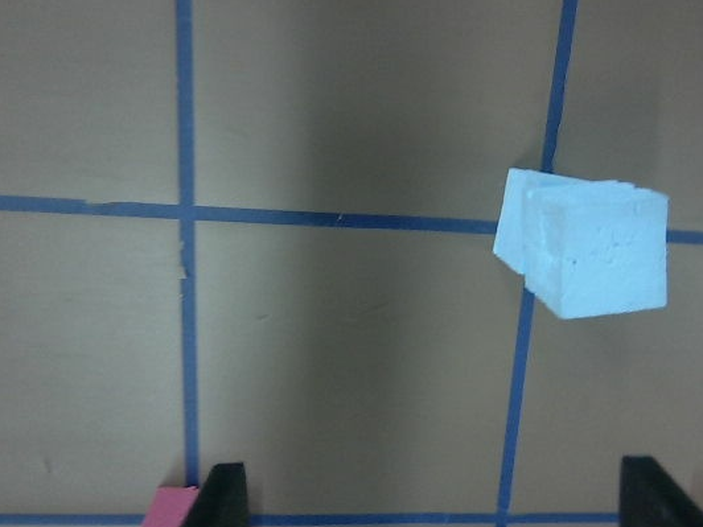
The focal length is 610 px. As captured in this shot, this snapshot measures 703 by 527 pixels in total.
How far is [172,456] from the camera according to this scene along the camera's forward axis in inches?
18.71

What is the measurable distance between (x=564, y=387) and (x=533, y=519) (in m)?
0.121

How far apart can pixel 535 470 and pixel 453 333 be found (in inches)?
5.56

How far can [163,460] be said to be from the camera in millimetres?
476

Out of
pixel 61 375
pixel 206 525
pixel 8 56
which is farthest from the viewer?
pixel 61 375

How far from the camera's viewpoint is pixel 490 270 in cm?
44.8

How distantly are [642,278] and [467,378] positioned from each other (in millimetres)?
174

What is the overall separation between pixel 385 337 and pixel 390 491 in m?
0.132

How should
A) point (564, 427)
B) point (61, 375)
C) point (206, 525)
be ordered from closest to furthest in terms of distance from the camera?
point (206, 525), point (61, 375), point (564, 427)

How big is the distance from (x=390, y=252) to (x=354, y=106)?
0.106 meters

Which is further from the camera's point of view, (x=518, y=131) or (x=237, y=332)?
(x=237, y=332)

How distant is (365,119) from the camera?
1.367 ft

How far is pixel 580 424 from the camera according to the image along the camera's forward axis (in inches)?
19.14

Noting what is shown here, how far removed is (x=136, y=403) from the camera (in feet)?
1.517

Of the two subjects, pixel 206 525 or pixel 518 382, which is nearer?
pixel 206 525

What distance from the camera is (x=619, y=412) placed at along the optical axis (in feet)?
1.591

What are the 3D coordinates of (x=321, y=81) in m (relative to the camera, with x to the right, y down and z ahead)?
(-0.020, -0.122, 0.409)

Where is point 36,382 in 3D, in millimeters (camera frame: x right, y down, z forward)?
(-227, 86, 454)

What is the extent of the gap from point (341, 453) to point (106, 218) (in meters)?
0.246

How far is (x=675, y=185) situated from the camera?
17.28 inches

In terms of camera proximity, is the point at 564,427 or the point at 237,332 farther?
the point at 564,427

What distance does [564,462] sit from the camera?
0.495 meters

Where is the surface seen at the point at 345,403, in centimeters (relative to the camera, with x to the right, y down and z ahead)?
(-0.4, 10.7, 47.1)
